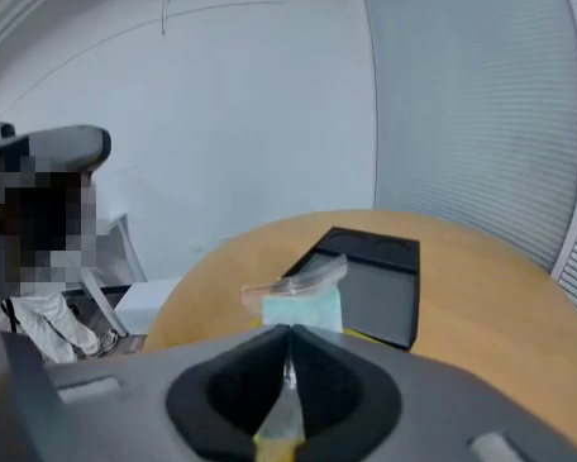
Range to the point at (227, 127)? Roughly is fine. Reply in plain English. Its depth is about 1.24 m.
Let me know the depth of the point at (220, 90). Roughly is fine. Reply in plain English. The point at (220, 90) sits about 1.14 m away.
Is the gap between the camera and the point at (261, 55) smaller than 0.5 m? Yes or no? No
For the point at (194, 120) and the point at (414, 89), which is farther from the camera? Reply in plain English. Looks like the point at (194, 120).
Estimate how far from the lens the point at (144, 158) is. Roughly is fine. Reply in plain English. The depth is 1.22 m.
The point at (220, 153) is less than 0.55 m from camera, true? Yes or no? No
